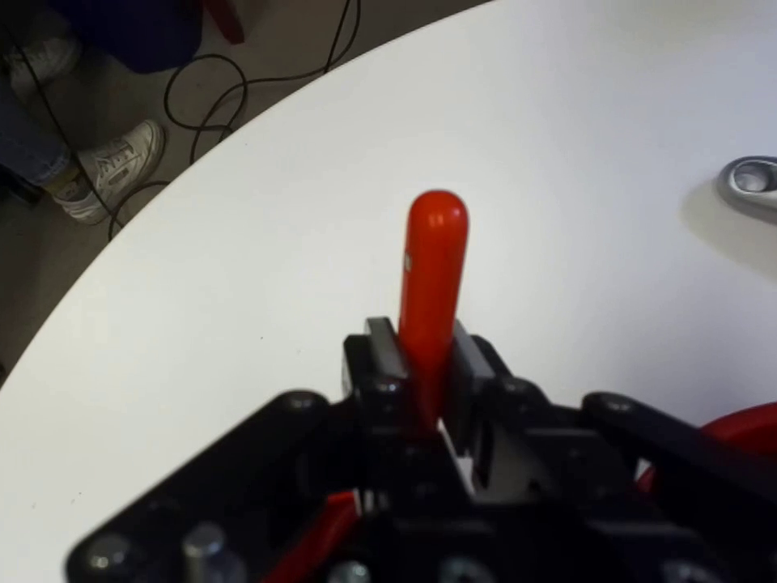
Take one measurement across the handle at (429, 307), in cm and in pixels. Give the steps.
Physical size ≈ 1.3 cm
Edge pixels: (401, 305), (455, 310)
Size in the image = √((455 − 401)² + (310 − 305)²) = 54 px
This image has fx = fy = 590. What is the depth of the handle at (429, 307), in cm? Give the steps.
Distance from the camera = focal length × physical size ÷ size in the image = 590 × 1.3 ÷ 54 = 14.2 cm
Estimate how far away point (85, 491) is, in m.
0.355
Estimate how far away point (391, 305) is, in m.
0.318
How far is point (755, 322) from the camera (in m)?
0.265
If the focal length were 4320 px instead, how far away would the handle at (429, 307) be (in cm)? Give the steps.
Distance from the camera = focal length × physical size ÷ size in the image = 4320 × 1.3 ÷ 54 = 104.0 cm
